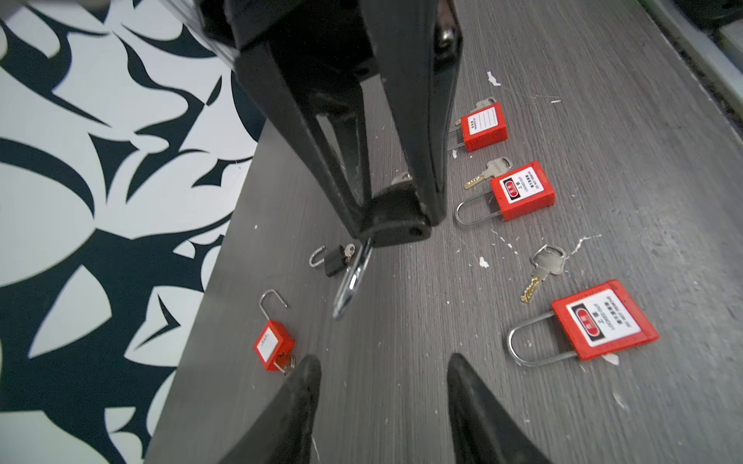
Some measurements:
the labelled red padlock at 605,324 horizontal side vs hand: Right.
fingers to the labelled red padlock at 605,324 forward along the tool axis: 0.064 meters.
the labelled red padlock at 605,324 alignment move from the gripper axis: 0.152 meters right, then 0.049 meters down.
